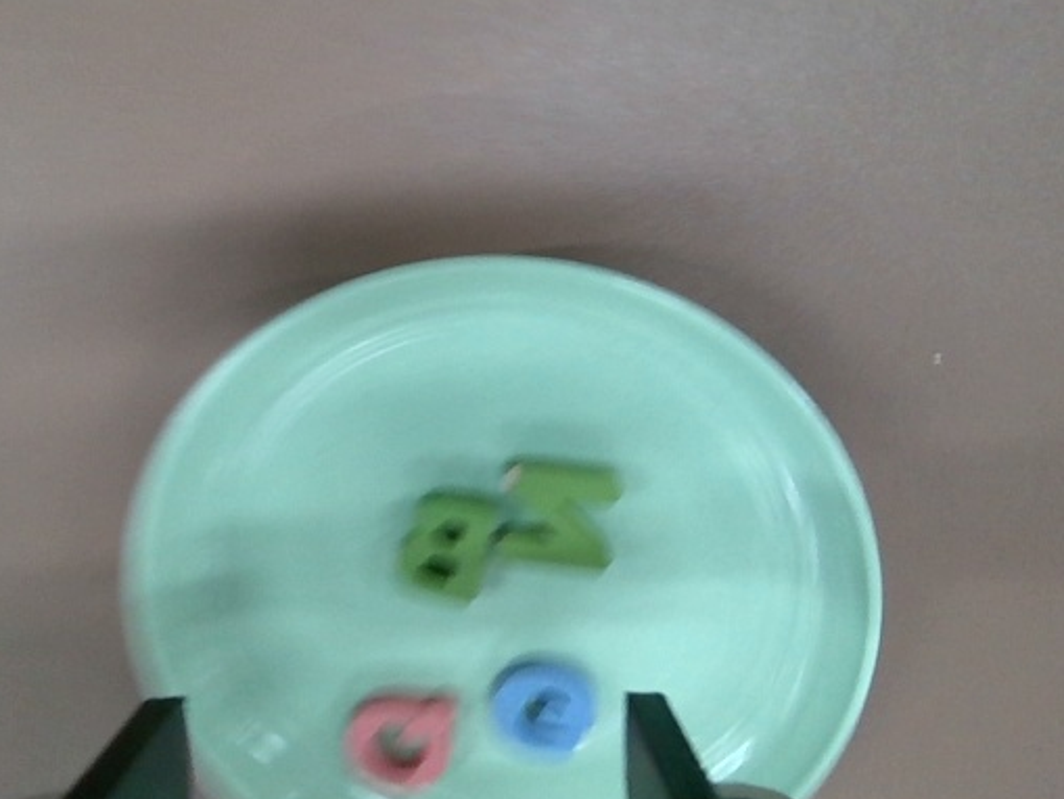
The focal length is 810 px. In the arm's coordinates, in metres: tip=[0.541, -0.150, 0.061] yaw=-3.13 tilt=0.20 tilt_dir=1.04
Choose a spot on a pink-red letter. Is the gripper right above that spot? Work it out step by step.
Pink-red letter: pixel (402, 737)
Where the gripper would land: (443, 561)
Offset right in the image ≈ -0.014 m
Offset up in the image ≈ -0.061 m
Image right, in the arm's axes = (cos(yaw), sin(yaw)) = (cos(-3.13), sin(-3.13)) = (-1.000, -0.012)
Image up, in the arm's axes = (-sin(yaw), cos(yaw)) = (0.012, -1.000)
Move = offset right · image right + offset up · image up = -0.014 · (-1.000, -0.012) + (-0.061) · (0.012, -1.000) = (0.013, 0.061) m
New position = tip + move = (0.541, -0.150) + (0.013, 0.061) = (0.554, -0.089) m
Distance to move = √(0.013² + 0.061²) = 0.062 m
Lined up (within 0.02 m)? 0.062 ≥ 0.02, so no
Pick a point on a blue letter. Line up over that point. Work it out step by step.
Blue letter: pixel (540, 710)
Where the gripper would land: (443, 561)
Offset right in the image ≈ 0.028 m
Offset up in the image ≈ -0.049 m
Image right, in the arm's axes = (cos(yaw), sin(yaw)) = (cos(-3.13), sin(-3.13)) = (-1.000, -0.012)
Image up, in the arm's axes = (-sin(yaw), cos(yaw)) = (0.012, -1.000)
Move = offset right · image right + offset up · image up = 0.028 · (-1.000, -0.012) + (-0.049) · (0.012, -1.000) = (-0.029, 0.049) m
New position = tip + move = (0.541, -0.150) + (-0.029, 0.049) = (0.512, -0.101) m
Distance to move = √((-0.029)² + 0.049²) = 0.057 m
Lined up before moving (within 0.02 m)? 0.057 ≥ 0.02, so no
